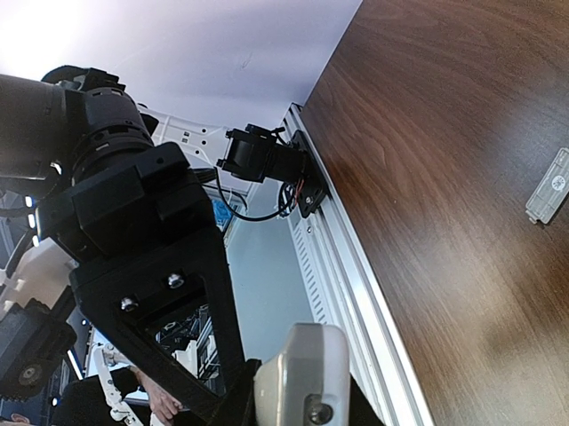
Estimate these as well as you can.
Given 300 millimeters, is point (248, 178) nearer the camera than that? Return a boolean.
false
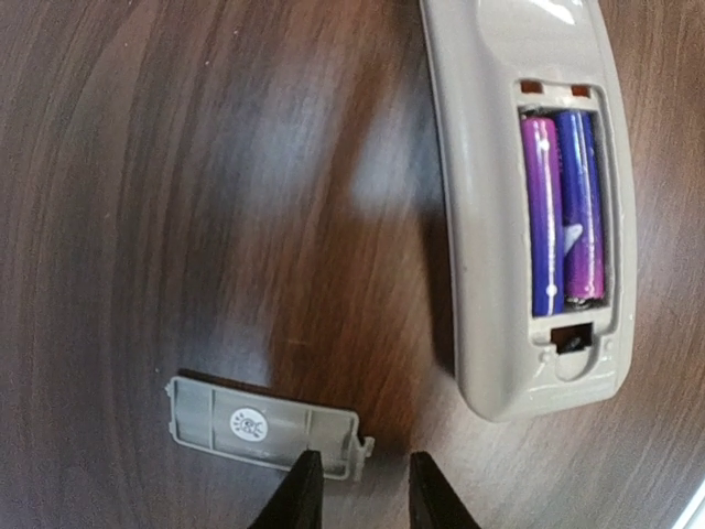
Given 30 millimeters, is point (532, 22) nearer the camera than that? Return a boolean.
false
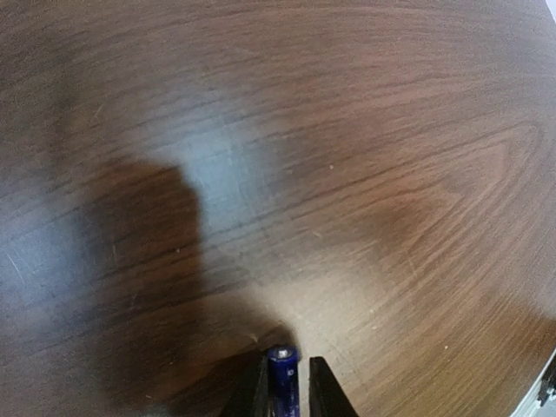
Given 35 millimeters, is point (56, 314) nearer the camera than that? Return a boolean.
false
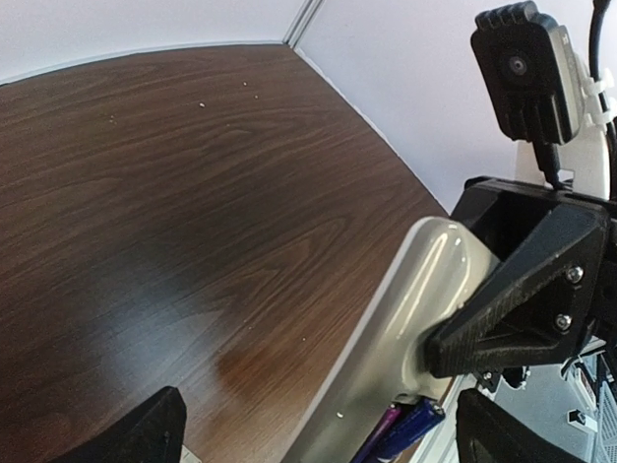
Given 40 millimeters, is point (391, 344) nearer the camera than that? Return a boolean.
false
